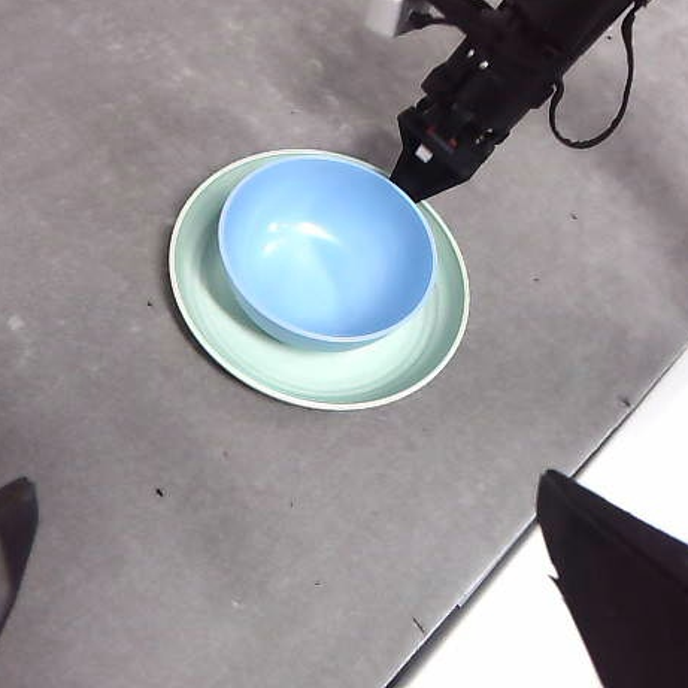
[INFO] the plate @ 379,373 left or right of hand: right
[INFO] the bowl @ 327,251 range from camera (centimetres): 47.4
[INFO] fingertip-to-bowl @ 327,251 lateral offset (centimetres; use signs: + is right): 2.5
